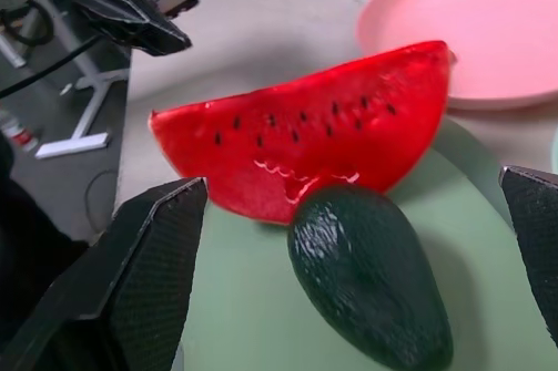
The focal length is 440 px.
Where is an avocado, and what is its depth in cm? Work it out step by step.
Location: (359, 261)
Endpoints: (319, 311), (425, 258)
Apparent span = √((425 − 319)² + (311 − 258)²) = 119 px
True span ≈ 4.9 cm
Distance from the camera = focal length × true span / apparent span = 440 × 4.9 / 119 = 18.1 cm
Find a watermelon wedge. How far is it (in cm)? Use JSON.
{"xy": [357, 121], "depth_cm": 22.9}
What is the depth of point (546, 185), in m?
0.08
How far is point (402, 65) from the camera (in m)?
0.22
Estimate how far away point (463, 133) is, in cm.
27.4
